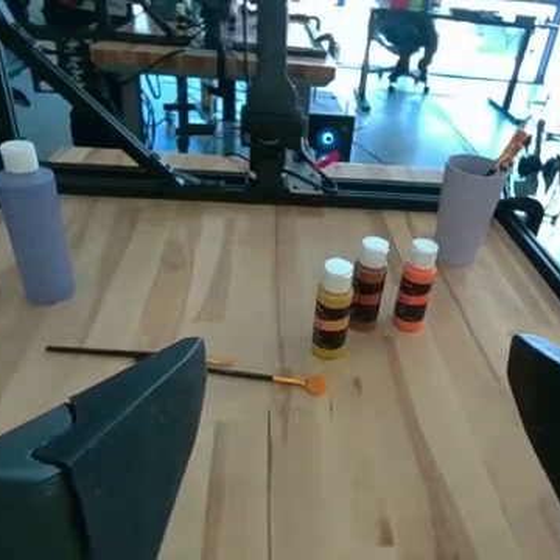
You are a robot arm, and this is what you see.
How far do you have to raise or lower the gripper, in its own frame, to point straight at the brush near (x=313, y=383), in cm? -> The TCP, moving up or down in the gripper's frame to center on the brush near (x=313, y=383), needs to go 20.1 centimetres down.
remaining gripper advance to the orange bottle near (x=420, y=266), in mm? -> Estimated 378 millimetres.
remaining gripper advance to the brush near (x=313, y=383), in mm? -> Estimated 305 millimetres.
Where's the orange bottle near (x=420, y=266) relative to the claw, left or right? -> Should be right.
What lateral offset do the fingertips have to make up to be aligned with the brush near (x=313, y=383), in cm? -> Estimate: 1.9 centimetres to the left.
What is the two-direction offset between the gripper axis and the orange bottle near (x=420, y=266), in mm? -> It's 87 millimetres to the right and 114 millimetres down.
